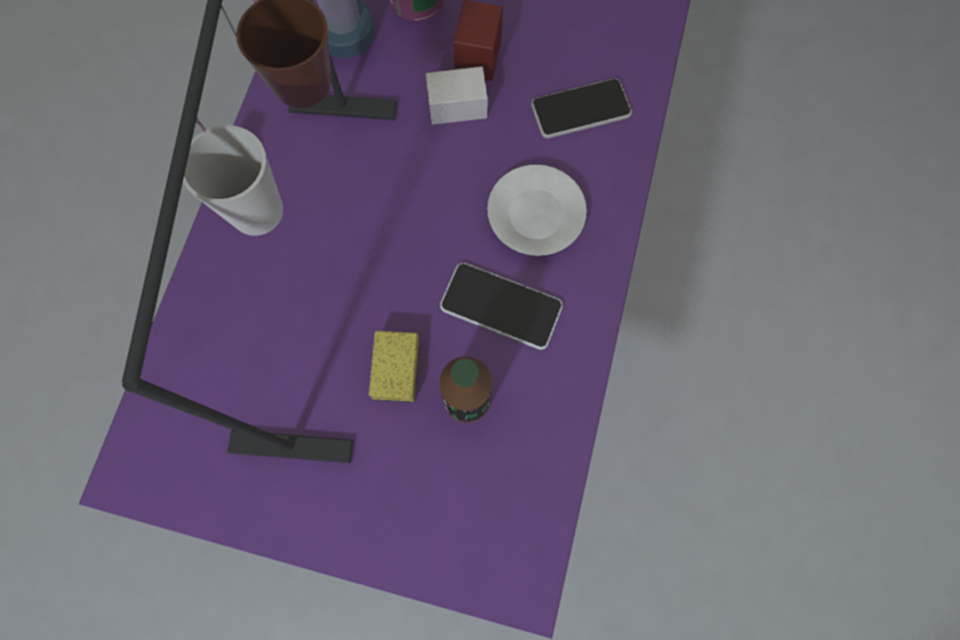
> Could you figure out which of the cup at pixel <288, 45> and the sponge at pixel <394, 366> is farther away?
I think the sponge.
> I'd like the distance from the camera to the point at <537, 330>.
The camera is 95.9 cm from the point at <537, 330>.
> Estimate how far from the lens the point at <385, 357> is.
Maybe 91.9 cm.
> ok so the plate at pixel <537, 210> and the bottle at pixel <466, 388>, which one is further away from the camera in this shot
Probably the plate.
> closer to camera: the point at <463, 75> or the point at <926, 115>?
The point at <463, 75> is nearer.
